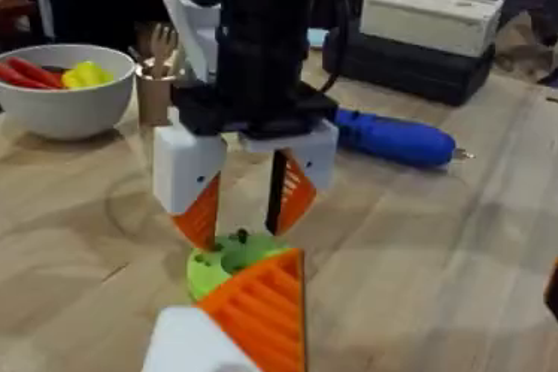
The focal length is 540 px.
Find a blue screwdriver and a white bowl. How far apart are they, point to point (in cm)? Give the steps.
Blue screwdriver: pixel (405, 142), depth: about 59.8 cm
White bowl: pixel (70, 114), depth: about 55.5 cm
Offset across the image: about 35.0 cm
Depth offset = 59.8 - 55.5 = 4.3 cm
Total distance = sqrt(offset across the image^2 + depth offset^2) = sqrt(35.0^2 + 4.3^2) = 35.3 cm
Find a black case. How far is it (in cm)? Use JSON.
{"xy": [442, 76], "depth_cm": 76.5}
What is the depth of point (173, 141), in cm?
35.7
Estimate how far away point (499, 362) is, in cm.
38.7
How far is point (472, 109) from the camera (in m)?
0.782
